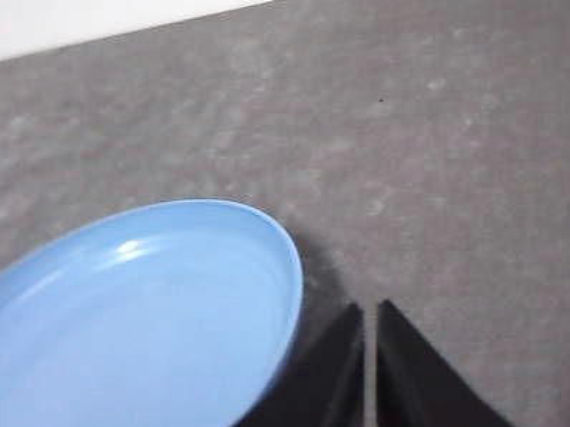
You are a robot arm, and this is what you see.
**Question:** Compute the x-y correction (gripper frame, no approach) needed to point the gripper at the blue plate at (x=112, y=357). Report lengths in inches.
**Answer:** I'd say 4.8 in to the left and 4.9 in down.

